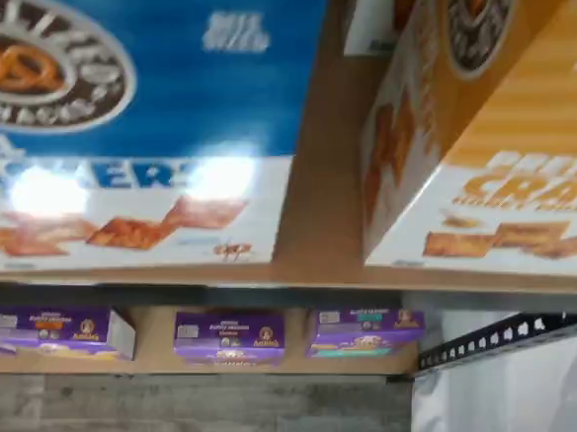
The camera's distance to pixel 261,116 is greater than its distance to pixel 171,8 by 40 mm.
